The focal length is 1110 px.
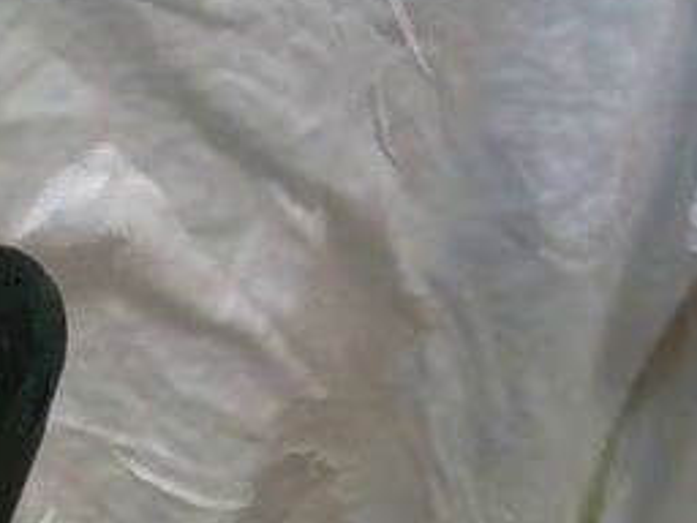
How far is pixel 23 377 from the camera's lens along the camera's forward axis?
9.4 cm

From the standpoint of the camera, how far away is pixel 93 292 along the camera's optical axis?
1.400ft

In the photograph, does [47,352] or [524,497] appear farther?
[524,497]

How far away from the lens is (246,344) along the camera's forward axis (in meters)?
0.470

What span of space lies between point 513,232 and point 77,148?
195mm

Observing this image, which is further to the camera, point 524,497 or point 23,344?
point 524,497

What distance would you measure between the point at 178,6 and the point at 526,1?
0.436 feet

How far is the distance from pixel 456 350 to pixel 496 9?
0.596 feet

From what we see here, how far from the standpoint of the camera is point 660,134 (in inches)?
17.61

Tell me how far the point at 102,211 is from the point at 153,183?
23 mm

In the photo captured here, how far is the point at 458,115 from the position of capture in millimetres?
442

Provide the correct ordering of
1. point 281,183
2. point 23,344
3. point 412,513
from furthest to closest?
point 412,513 > point 281,183 > point 23,344

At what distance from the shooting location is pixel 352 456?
58.0 cm

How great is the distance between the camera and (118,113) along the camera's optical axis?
0.385 m

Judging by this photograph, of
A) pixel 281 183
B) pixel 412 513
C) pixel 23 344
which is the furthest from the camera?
pixel 412 513

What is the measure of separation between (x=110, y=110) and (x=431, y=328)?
20.2 cm

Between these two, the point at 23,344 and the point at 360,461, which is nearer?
the point at 23,344

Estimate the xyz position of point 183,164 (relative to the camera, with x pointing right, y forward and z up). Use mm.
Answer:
(-62, 409, 36)

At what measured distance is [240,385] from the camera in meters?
0.487

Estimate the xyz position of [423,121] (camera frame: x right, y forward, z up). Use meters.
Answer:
(0.030, 0.441, 0.057)

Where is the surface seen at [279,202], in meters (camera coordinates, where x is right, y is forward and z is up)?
(-0.028, 0.436, 0.023)

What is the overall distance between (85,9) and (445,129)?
158 mm

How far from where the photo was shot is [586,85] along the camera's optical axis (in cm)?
43.3
